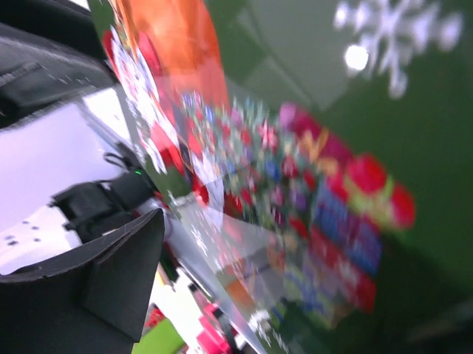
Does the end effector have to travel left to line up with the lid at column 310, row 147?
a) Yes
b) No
b
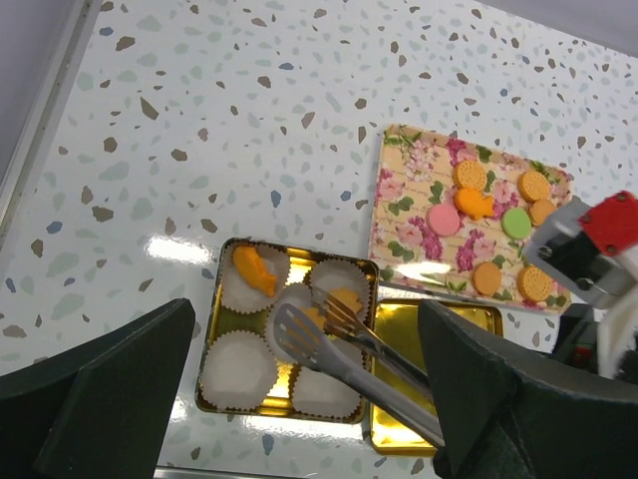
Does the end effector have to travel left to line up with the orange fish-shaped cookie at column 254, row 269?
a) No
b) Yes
b
